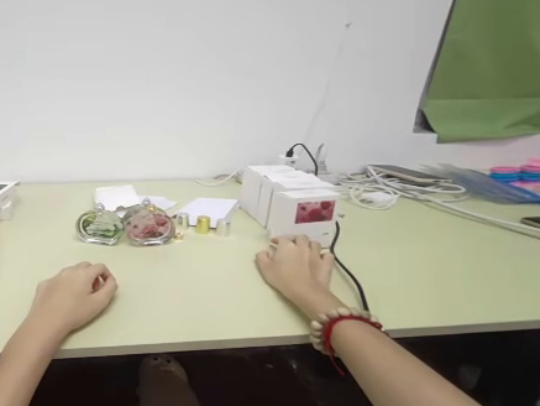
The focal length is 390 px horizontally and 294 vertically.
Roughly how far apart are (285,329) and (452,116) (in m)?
0.964

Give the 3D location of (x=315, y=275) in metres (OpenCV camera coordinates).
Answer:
(0.043, 0.107, 0.513)

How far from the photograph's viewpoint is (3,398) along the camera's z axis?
262 millimetres

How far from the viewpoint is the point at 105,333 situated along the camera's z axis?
0.366 metres

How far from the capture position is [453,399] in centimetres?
32.0

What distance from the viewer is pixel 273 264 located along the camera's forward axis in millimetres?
530

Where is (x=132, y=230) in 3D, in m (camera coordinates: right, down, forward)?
(-0.186, 0.056, 0.542)

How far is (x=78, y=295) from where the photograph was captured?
35.7 centimetres

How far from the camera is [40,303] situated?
1.139 feet

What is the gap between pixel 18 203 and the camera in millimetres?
632

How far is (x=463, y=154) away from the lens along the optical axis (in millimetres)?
1181

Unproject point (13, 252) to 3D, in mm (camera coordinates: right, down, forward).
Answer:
(-335, 100, 463)

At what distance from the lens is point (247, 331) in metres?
0.427
